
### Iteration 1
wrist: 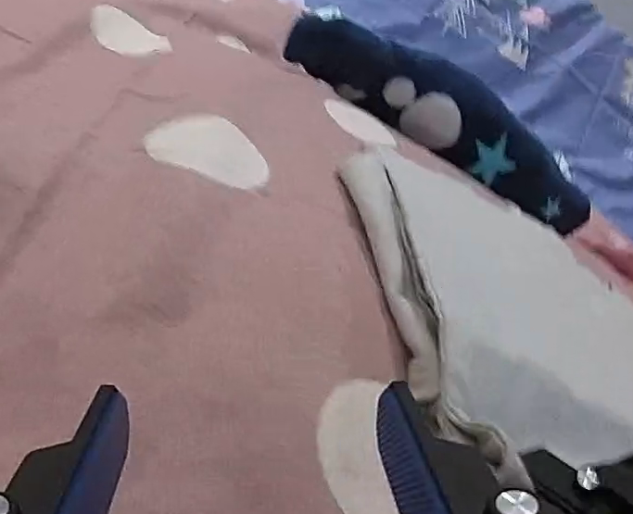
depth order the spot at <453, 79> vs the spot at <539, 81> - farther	the spot at <539, 81>
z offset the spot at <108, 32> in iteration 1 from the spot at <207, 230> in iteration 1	134 millimeters

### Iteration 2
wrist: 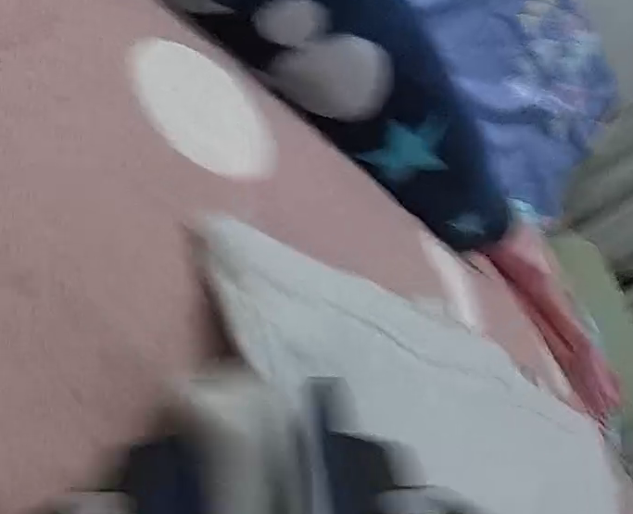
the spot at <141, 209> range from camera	143 millimeters

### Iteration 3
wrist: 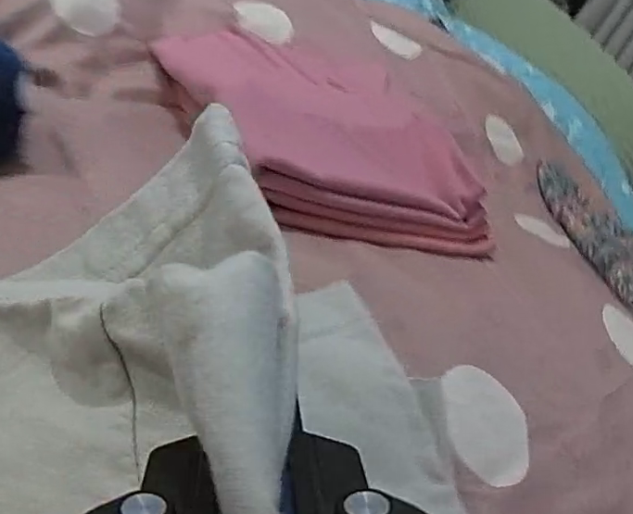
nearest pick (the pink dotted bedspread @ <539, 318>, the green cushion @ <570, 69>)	the pink dotted bedspread
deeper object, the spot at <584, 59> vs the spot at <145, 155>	the spot at <584, 59>
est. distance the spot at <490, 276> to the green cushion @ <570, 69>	750 millimeters
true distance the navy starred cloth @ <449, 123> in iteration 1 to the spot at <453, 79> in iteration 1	48 millimeters
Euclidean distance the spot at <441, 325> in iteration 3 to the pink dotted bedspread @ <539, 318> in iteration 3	96 millimeters
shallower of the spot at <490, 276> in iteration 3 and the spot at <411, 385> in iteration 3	the spot at <411, 385> in iteration 3
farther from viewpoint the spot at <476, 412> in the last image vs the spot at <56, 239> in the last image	the spot at <476, 412> in the last image
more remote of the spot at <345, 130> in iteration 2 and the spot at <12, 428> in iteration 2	the spot at <345, 130> in iteration 2
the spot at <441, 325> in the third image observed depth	319 millimeters
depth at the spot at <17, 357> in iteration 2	95 millimeters
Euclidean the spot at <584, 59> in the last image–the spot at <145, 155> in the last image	919 millimeters
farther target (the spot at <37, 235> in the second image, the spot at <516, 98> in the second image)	the spot at <516, 98> in the second image
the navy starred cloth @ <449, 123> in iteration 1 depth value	537 millimeters
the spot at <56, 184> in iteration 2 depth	124 millimeters
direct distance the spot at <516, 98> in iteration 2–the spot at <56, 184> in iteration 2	1186 millimeters
